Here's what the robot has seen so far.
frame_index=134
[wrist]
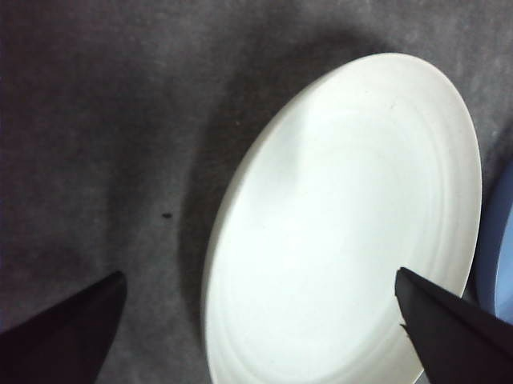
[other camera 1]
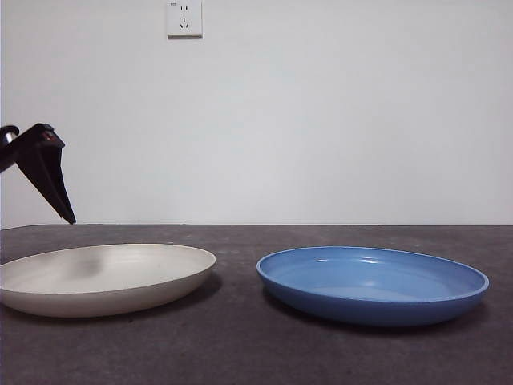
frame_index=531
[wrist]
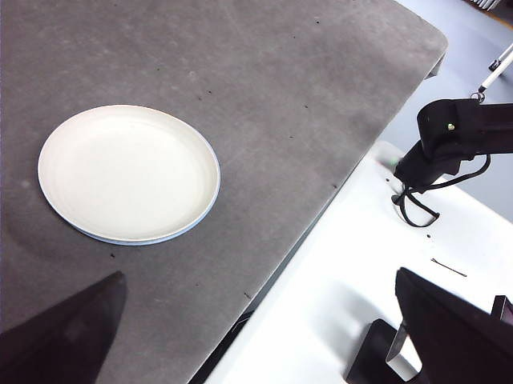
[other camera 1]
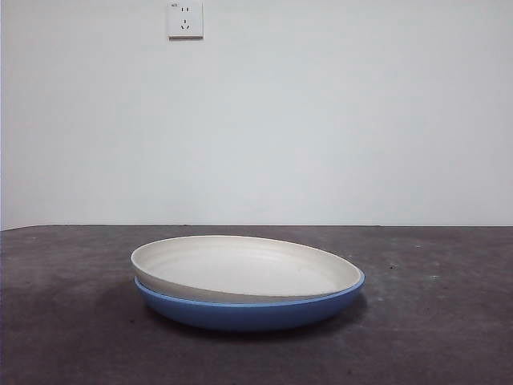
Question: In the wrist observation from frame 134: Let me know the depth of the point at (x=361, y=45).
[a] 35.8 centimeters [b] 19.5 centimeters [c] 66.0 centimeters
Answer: b

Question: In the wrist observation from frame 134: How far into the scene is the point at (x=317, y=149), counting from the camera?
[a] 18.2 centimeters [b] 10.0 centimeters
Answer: a

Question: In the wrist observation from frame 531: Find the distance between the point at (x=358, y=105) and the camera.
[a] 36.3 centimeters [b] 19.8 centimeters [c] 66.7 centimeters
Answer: c

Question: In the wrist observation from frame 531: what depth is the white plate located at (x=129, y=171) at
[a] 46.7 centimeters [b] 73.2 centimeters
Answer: a

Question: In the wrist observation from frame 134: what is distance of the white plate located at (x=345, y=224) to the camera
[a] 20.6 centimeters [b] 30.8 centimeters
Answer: a

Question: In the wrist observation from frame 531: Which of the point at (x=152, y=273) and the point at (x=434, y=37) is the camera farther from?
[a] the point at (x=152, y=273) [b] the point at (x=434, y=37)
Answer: b

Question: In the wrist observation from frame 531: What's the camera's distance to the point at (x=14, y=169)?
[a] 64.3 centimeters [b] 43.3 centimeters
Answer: b

